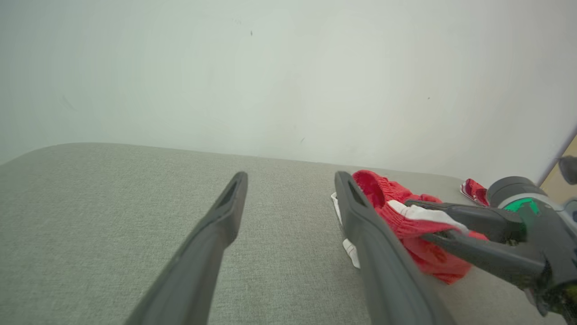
Question: In terms of distance to the camera, which is greater: point (227, 268) or point (249, 20)? Tell me briefly.
Answer: Point (249, 20).

Question: Is the distance from the camera to point (121, 234) smaller than the distance from the camera to point (90, 303)?
Answer: no

Question: Compute the norm of the vector from point (121, 234) to point (479, 307). Answer in m. Tell me briefly.
Answer: Close to 0.386 meters.

Question: Between point (479, 307) and point (235, 285), what's closest to the camera? Tell me briefly.
Answer: Point (235, 285) is closer to the camera.

Question: From this vantage point, how far off is point (125, 236)? Answer in m. Tell me briefly.
Answer: Roughly 0.215 meters from the viewpoint.

Question: Any idea how far point (249, 20) is from point (227, 268)? Answer in m. Tell me briefly.
Answer: About 0.492 meters, straight-line.

Question: Estimate the true distance between point (125, 236) and point (90, 303). Answer in m. Tell me briefly.
Answer: ~0.068 meters

